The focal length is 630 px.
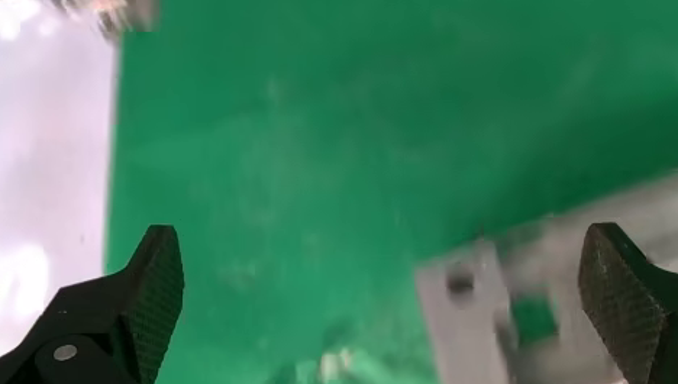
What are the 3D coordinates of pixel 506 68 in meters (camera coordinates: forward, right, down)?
(0.213, 0.056, -0.041)

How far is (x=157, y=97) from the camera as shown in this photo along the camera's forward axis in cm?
28.5

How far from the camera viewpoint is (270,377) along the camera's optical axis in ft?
0.71

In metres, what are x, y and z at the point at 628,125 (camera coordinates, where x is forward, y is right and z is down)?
(0.190, 0.087, -0.020)

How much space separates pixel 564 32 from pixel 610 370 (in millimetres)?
108

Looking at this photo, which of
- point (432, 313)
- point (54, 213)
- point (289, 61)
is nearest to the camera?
point (432, 313)

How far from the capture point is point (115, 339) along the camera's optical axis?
11.6cm

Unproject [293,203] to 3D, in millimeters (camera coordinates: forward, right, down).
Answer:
(234, -17, 4)

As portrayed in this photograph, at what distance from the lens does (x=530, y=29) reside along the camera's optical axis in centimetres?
21.4

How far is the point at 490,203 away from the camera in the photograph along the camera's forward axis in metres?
0.20

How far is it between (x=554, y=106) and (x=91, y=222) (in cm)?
34.8

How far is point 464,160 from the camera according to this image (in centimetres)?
20.9

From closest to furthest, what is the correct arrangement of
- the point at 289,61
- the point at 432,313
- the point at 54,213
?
the point at 432,313
the point at 289,61
the point at 54,213

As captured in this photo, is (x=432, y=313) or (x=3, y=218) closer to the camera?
(x=432, y=313)

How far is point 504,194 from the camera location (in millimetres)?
200

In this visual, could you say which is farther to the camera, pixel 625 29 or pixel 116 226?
pixel 116 226

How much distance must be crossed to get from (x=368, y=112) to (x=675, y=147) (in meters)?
0.10

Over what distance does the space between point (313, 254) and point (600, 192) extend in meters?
0.10

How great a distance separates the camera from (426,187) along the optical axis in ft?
0.70

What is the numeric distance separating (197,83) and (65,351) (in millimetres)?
187

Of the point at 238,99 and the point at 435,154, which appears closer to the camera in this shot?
the point at 435,154

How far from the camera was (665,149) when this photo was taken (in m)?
0.18
